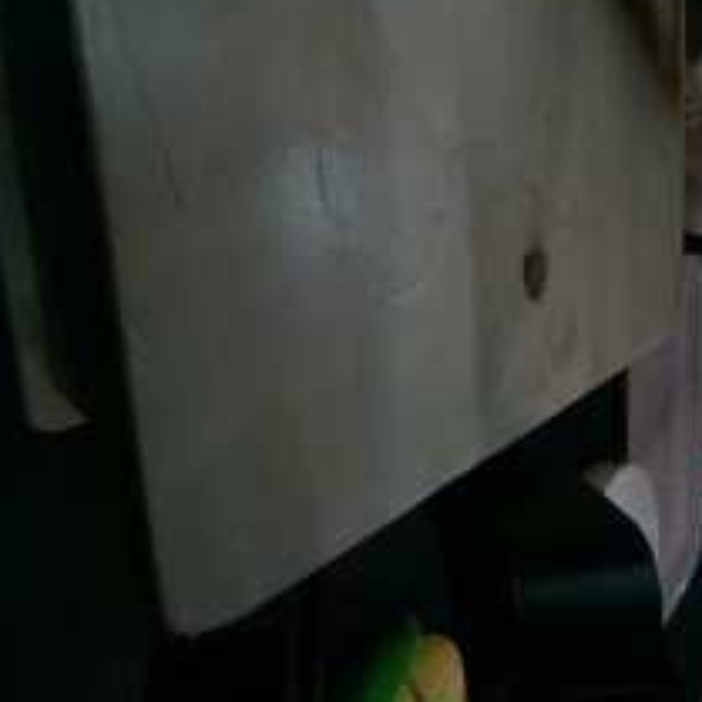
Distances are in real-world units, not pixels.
The distance from point <391, 542> to point <441, 250> is 0.161 meters.
The distance from point <381, 404> to point <532, 371> is 0.035 meters.
The distance from point <347, 317> to point <384, 65> is 0.025 meters.
The estimated depth of point <391, 542> from the camera is 0.221 meters.
The camera depth at point <381, 404> is 0.071 meters.
From the lens, point <384, 65> is about 0.067 meters away.
Point <18, 653> is more remote from the camera than point <532, 371> by 0.048 meters.
